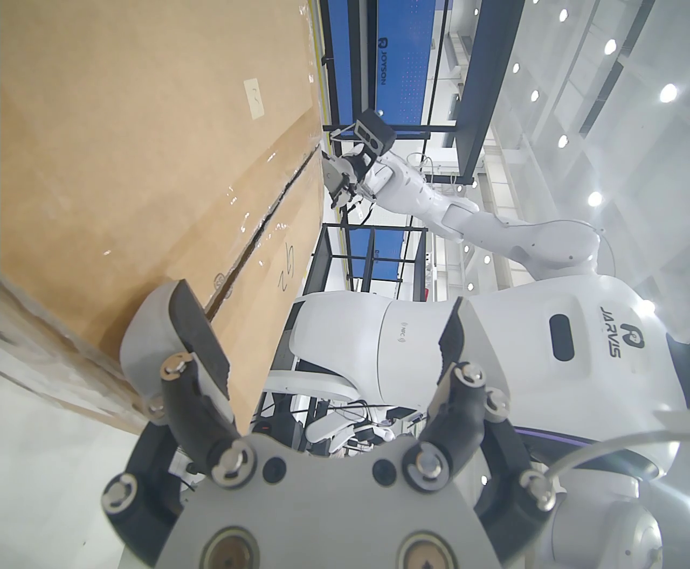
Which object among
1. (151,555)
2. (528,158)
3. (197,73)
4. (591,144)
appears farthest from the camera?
(528,158)

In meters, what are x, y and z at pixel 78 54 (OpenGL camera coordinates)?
(-0.071, 0.067, -0.063)

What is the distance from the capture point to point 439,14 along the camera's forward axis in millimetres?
2047

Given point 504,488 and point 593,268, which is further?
point 593,268

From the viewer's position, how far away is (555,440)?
31.6 centimetres

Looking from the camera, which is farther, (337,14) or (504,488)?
(337,14)

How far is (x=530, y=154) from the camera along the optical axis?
12.771 feet

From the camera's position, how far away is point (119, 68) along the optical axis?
3.00 inches

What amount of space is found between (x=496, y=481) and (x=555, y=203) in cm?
476.8

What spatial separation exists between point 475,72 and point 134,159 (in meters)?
1.003

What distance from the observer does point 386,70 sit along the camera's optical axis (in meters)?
2.362

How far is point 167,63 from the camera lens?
0.093 m

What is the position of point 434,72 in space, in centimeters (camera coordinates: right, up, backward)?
(102.4, 211.4, -240.1)

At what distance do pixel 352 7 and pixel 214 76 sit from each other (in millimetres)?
687

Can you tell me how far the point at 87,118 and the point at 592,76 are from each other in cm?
509.3

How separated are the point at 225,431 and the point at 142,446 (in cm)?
2.7

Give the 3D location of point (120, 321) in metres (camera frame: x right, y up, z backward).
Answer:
(-0.075, -0.012, -0.090)

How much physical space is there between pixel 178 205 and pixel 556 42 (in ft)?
18.636

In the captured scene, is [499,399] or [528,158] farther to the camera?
[528,158]

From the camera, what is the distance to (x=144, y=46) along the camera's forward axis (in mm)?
82

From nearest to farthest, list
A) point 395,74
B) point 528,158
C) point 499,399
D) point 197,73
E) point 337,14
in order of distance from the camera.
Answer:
point 499,399 < point 197,73 < point 337,14 < point 395,74 < point 528,158

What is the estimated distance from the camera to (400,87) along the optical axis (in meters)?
2.462

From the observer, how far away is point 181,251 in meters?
0.116
